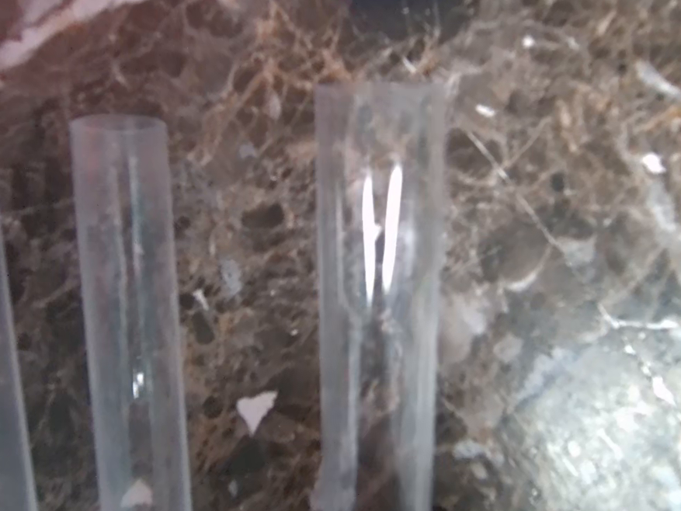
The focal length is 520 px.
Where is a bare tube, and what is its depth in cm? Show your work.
Location: (389, 317)
Opposite edges: (321, 400), (433, 400)
Size in pixels = 433 − 321 = 112 px
True size ≈ 2.0 cm
Depth = focal length × true size / size in pixels = 520 × 2.0 / 112 = 9.3 cm
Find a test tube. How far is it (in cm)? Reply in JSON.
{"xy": [119, 148], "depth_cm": 9.5}
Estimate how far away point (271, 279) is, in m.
0.097
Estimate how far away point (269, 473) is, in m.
0.098
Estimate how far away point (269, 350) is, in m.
0.097
